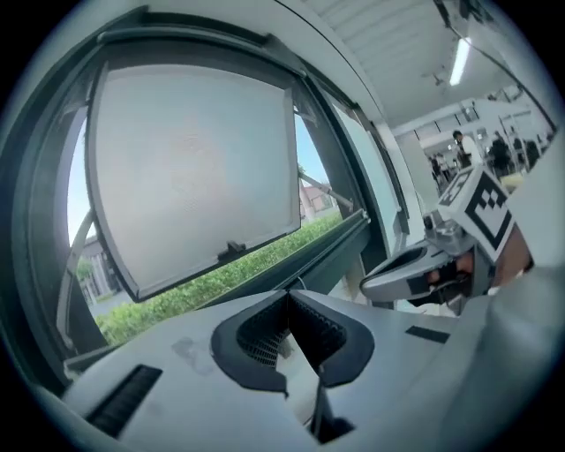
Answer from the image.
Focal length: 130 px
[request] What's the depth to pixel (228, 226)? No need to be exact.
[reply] approx. 49 cm
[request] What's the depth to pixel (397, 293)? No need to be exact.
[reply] approx. 11 cm
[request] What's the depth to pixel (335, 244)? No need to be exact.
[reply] approx. 30 cm
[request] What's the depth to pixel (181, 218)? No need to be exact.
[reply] approx. 37 cm
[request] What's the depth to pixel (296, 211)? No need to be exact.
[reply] approx. 71 cm
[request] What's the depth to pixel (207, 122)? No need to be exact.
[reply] approx. 36 cm
